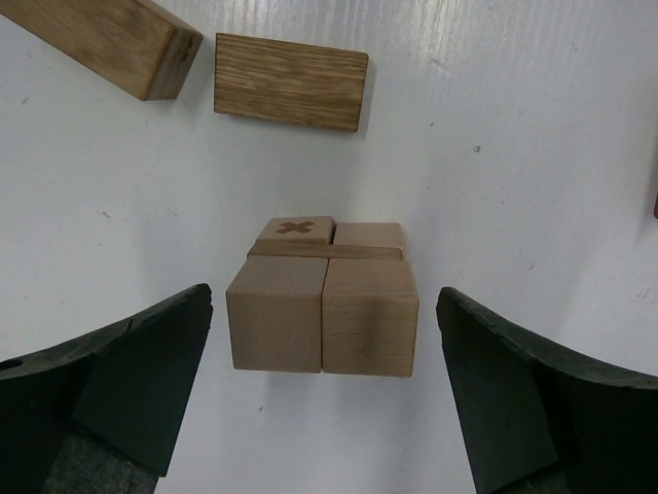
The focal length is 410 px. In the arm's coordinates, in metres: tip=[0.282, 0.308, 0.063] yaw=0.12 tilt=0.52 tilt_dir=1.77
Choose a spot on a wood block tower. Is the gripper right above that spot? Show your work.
Wood block tower: at (323, 295)
Where the gripper would land: (322, 294)
Gap right in the image ≈ 0.002 m
Gap up in the image ≈ 0.012 m
Image right, in the arm's axes = (cos(yaw), sin(yaw)) = (cos(0.12), sin(0.12)) = (0.993, 0.120)
Image up, in the arm's axes = (-sin(yaw), cos(yaw)) = (-0.120, 0.993)
Move = gap right · image right + gap up · image up = 0.002 · (0.993, 0.120) + 0.012 · (-0.120, 0.993) = (0.001, 0.012) m
Target = tip + move = (0.282, 0.308) + (0.001, 0.012) = (0.283, 0.320) m
Length of the move = √(0.001² + 0.012²) = 0.012 m
Lined up (within 0.02 m)? 0.012 < 0.02, so yes
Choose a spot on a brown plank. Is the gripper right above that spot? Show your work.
Brown plank: at (282, 81)
Where the gripper would land: (322, 294)
Gap right in the image ≈ -0.018 m
Gap up in the image ≈ 0.074 m
Image right, in the arm's axes = (cos(yaw), sin(yaw)) = (cos(0.12), sin(0.12)) = (0.993, 0.120)
Image up, in the arm's axes = (-sin(yaw), cos(yaw)) = (-0.120, 0.993)
Move = gap right · image right + gap up · image up = -0.018 · (0.993, 0.120) + 0.074 · (-0.120, 0.993) = (-0.027, 0.071) m
Target = tip + move = (0.282, 0.308) + (-0.027, 0.071) = (0.255, 0.379) m
Length of the move = √((-0.027)² + 0.071²) = 0.076 m
Lined up (within 0.02 m)? 0.076 ≥ 0.02, so no
